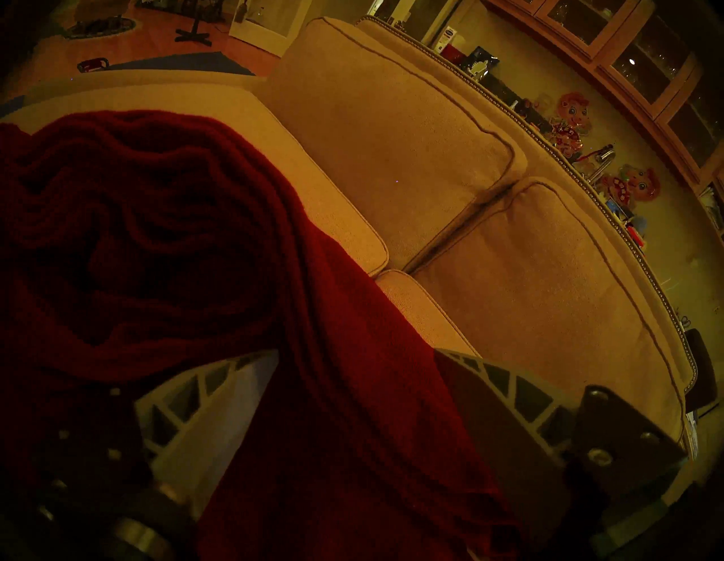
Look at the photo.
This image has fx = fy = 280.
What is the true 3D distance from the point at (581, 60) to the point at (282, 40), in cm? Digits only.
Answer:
285.4
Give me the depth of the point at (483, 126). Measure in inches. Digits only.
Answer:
18.5
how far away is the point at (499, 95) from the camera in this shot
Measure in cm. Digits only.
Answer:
157.6
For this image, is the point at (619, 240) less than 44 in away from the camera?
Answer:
Yes.
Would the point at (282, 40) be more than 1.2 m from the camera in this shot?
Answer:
Yes.
